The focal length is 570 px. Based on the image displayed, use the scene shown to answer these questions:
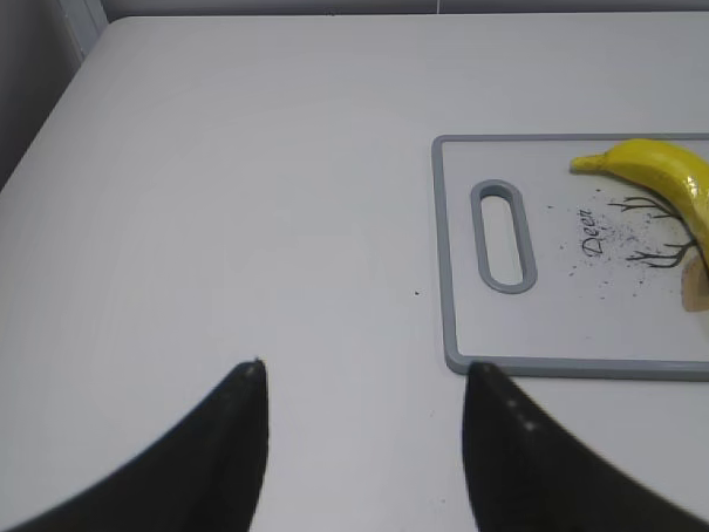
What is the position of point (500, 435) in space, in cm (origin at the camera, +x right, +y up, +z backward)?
(2.4, -2.7, -9.4)

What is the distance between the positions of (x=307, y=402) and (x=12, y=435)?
0.589 ft

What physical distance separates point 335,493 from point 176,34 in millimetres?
528

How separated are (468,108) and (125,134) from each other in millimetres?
318

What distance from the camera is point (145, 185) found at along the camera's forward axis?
48.8cm

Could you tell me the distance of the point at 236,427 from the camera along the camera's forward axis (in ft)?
0.310

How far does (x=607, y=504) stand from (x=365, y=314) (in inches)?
12.98

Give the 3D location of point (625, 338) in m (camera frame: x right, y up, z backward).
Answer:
(0.175, -0.046, -0.375)

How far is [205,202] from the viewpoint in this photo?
1.553 ft

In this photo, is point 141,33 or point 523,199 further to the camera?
point 141,33

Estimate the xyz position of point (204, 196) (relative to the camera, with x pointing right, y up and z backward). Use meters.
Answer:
(-0.125, 0.058, -0.477)

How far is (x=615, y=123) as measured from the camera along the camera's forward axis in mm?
510

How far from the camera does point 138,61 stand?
0.606 m

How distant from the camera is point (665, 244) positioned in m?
0.418

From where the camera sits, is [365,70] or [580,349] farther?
[365,70]

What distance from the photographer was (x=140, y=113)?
0.551m

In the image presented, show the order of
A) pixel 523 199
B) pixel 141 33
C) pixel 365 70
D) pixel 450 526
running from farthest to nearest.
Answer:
pixel 141 33 → pixel 365 70 → pixel 523 199 → pixel 450 526

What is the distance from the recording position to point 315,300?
0.408 metres

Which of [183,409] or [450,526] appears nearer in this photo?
[450,526]

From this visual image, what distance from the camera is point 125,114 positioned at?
1.808 feet

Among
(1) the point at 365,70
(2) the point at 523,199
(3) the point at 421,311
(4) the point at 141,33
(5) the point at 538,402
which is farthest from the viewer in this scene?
(4) the point at 141,33

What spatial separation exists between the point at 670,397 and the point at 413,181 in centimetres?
24.2

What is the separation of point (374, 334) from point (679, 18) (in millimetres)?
506
